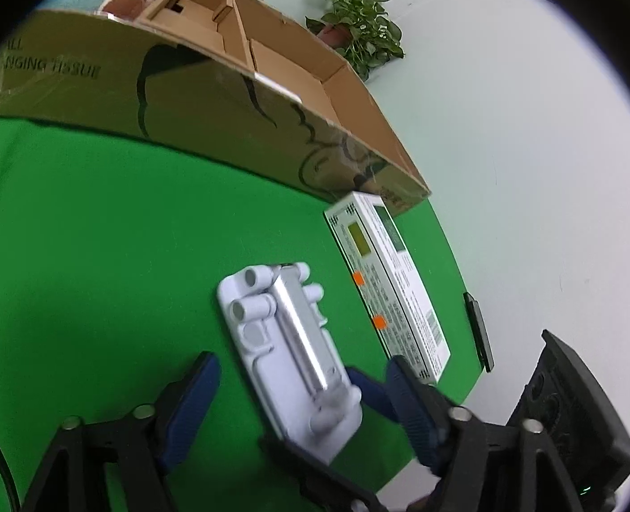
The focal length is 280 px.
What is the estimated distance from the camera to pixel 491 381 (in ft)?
1.786

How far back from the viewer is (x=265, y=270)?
0.135 metres

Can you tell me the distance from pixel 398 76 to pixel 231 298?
1.117 m

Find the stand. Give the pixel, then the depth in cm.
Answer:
[287,353], 13.1 cm

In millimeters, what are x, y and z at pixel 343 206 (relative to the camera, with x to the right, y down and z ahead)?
(25, -44, 241)

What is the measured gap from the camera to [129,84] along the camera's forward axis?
0.099 m

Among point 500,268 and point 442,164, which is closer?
point 500,268

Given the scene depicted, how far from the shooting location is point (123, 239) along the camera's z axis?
11.0cm

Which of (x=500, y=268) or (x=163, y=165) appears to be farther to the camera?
(x=500, y=268)

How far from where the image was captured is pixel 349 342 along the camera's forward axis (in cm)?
19.8

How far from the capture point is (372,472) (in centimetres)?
15.4

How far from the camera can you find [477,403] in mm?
553

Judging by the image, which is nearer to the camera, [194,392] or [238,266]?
[194,392]

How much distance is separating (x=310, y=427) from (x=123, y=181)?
16.6cm

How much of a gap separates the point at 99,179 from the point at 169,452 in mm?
135

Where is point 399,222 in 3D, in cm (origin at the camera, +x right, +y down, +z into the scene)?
(13.4, -5.4, 42.0)

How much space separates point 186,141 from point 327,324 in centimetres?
15.8

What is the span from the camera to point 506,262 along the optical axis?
0.578 m
